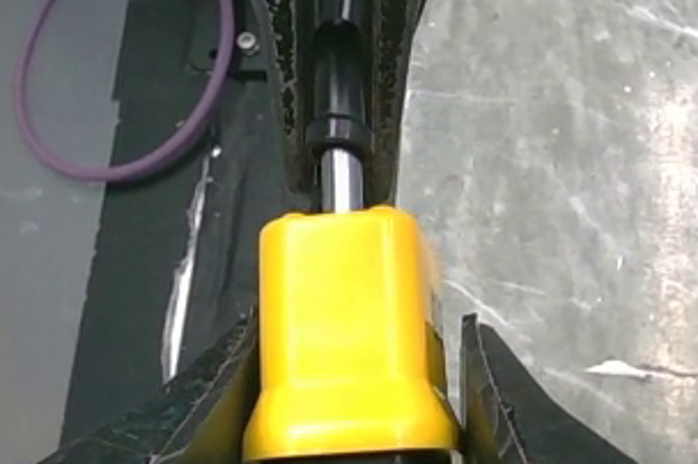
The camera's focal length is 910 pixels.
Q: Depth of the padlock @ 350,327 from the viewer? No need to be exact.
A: Around 0.12 meters.
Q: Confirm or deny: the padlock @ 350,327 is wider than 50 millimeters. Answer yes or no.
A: no
